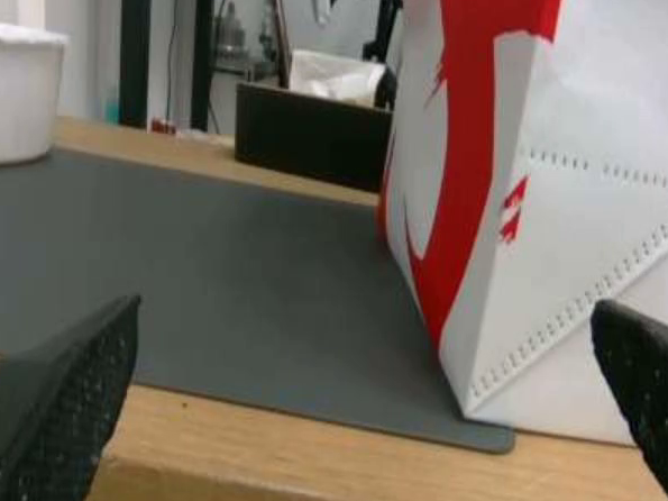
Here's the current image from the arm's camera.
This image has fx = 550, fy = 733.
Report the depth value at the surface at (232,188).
It's 0.57 metres away.
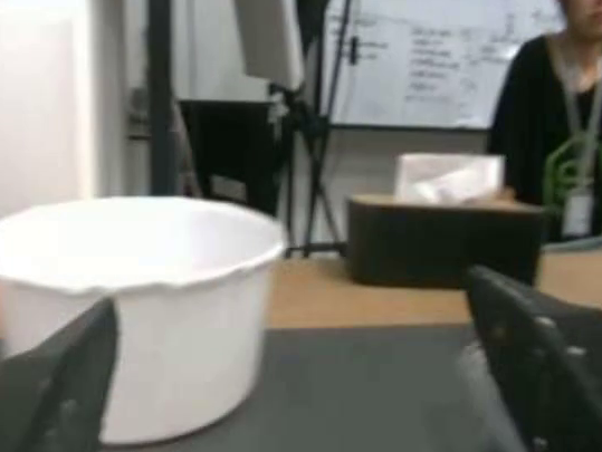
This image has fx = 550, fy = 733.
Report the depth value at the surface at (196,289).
It's 0.32 metres away.
